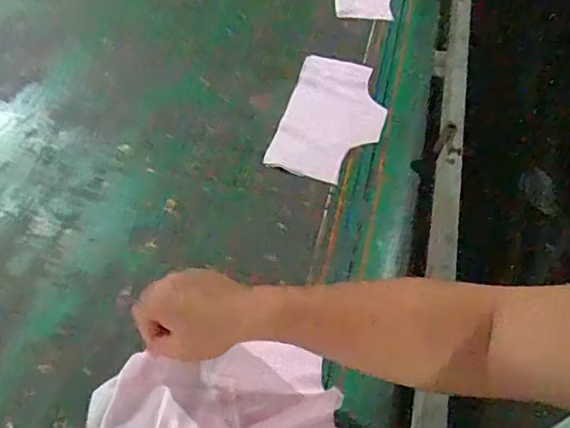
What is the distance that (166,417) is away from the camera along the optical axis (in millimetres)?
544

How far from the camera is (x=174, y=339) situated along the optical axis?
0.532m

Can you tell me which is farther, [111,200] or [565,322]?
[111,200]

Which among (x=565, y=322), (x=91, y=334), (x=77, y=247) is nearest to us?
(x=565, y=322)

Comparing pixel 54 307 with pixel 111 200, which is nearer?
pixel 54 307

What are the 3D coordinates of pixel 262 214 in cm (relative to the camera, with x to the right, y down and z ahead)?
(-3.1, 0.1, 73.8)

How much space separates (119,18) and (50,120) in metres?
0.322

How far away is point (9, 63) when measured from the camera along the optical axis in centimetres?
96.4

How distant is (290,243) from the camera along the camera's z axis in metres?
0.725

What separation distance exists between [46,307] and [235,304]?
0.868 feet

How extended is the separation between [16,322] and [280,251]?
12.93 inches

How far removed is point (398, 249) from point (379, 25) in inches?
22.83

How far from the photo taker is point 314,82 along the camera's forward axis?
91.0cm

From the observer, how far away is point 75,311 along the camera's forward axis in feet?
2.092

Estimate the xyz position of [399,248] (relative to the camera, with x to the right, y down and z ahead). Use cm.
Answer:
(15.5, 4.9, 74.8)

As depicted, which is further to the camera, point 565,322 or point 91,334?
point 91,334

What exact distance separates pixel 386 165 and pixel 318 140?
0.375 feet

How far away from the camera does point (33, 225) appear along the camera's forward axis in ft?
2.340

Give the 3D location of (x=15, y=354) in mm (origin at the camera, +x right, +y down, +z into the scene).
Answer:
(-302, 157, 599)

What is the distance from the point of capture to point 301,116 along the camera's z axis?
2.860ft

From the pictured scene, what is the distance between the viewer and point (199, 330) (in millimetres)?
523

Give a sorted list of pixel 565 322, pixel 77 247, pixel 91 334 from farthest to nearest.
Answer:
pixel 77 247 > pixel 91 334 > pixel 565 322

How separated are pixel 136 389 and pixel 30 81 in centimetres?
60.7
